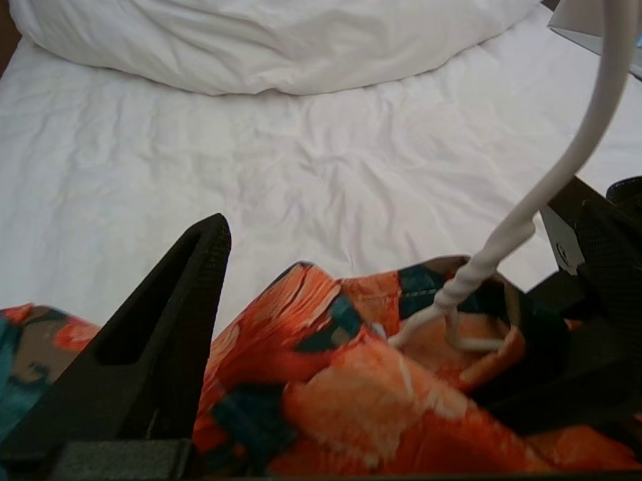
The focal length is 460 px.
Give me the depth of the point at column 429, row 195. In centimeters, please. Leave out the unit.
61.9
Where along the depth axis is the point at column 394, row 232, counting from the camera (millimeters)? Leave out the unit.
579
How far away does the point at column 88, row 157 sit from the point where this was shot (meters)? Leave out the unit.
0.774
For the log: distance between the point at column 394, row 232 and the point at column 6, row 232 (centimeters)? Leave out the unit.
53.6
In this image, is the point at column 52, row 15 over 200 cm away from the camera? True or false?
false
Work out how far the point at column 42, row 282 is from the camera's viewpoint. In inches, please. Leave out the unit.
23.8
